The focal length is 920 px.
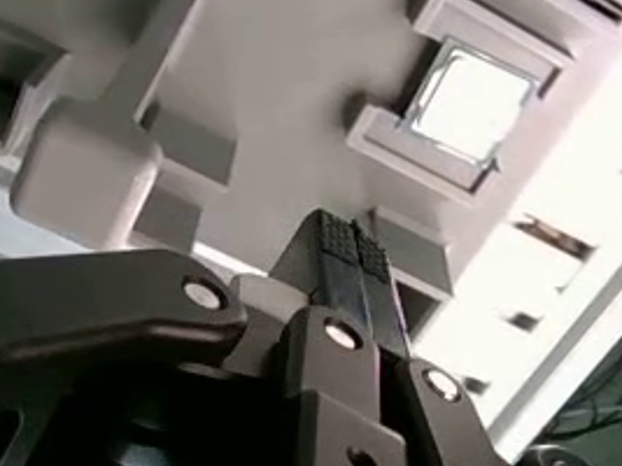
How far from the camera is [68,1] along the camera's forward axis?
33.7cm

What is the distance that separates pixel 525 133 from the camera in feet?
1.171

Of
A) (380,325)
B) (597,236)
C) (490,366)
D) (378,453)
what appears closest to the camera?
(378,453)

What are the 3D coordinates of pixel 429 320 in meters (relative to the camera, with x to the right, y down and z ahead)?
(0.045, 0.034, 0.351)

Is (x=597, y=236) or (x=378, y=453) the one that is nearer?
(x=378, y=453)

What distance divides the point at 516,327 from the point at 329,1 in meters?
0.165

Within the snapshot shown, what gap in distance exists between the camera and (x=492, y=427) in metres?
0.432

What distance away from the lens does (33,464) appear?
0.331 ft

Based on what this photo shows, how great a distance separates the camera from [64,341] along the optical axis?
0.093 metres

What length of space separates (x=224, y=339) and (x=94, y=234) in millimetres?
117

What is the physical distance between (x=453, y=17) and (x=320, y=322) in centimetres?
22.3

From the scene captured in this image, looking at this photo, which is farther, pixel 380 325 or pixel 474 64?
pixel 474 64

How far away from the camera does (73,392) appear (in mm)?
101

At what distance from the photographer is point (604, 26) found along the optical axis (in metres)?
0.315

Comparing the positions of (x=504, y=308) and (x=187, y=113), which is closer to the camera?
(x=187, y=113)

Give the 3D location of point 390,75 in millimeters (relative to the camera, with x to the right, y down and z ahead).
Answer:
(29, -57, 348)

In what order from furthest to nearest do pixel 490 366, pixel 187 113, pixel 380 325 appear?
pixel 490 366 → pixel 187 113 → pixel 380 325

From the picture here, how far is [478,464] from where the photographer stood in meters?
0.115

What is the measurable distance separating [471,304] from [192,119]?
144 mm

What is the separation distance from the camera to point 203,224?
0.377 m

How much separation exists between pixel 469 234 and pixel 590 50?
0.273ft

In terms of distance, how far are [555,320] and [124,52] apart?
8.36 inches

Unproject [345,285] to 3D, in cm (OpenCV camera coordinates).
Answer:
(0.6, 0.9, 15.3)
